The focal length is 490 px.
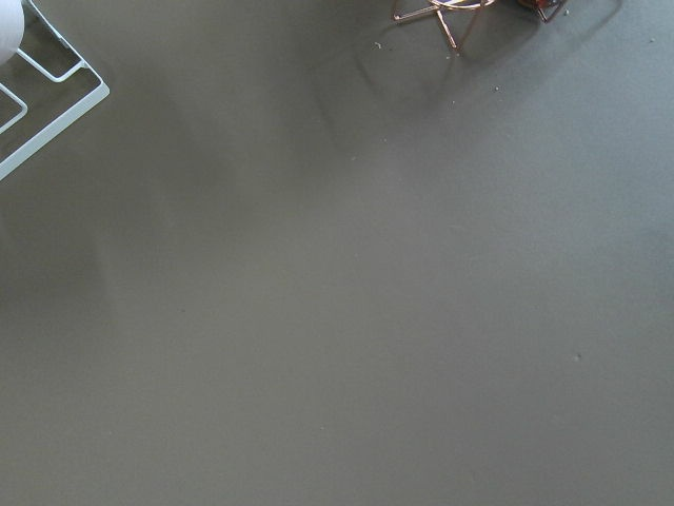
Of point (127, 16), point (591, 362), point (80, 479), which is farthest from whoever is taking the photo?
point (127, 16)

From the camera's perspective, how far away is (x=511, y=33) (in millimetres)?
427

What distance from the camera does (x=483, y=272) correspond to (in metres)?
0.387

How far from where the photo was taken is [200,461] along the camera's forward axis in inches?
13.72

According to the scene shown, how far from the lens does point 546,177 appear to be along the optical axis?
40.5cm

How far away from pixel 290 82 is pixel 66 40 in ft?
0.585

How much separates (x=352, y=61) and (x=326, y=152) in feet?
0.274

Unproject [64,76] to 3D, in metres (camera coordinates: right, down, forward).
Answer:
(-0.212, -0.140, 0.380)

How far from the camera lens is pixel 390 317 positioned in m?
0.376

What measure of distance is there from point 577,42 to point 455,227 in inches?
8.10

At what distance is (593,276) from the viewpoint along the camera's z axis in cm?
39.3

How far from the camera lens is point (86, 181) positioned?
0.378 metres

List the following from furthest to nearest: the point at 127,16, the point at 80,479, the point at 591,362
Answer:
the point at 127,16, the point at 591,362, the point at 80,479

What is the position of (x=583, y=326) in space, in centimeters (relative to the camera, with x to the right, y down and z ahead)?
(19.4, 5.5, 38.5)

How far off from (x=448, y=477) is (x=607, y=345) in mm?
161

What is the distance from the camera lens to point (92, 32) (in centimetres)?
40.0

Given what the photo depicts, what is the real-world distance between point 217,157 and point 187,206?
4.5 centimetres

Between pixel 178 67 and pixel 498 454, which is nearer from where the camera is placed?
pixel 498 454

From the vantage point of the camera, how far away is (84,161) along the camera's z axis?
0.381 meters

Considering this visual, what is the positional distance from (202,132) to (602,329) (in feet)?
1.160

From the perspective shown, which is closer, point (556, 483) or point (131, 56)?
point (556, 483)

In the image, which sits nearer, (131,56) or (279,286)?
(279,286)

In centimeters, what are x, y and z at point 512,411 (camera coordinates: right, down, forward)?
(13.2, 11.7, 37.0)
